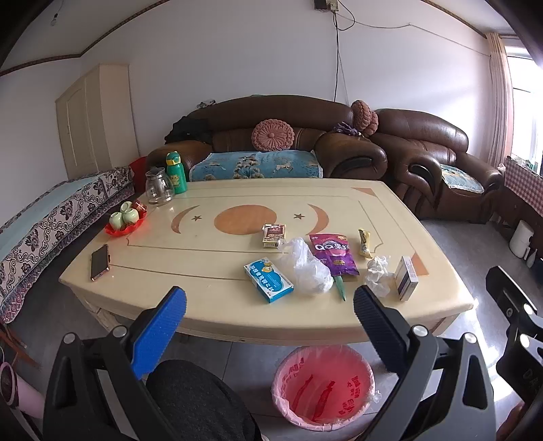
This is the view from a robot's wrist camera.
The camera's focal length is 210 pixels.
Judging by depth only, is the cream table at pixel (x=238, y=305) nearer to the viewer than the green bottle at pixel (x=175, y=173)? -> yep
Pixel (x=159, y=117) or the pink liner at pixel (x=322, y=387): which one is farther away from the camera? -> pixel (x=159, y=117)
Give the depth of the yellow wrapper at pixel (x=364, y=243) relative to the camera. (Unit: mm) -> ~511 millimetres
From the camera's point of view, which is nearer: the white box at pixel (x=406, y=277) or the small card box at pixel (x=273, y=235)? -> the white box
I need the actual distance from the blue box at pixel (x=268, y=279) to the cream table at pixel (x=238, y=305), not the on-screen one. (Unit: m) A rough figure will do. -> ~0.09 metres
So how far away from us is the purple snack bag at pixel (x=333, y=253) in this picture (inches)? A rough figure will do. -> ~19 inches
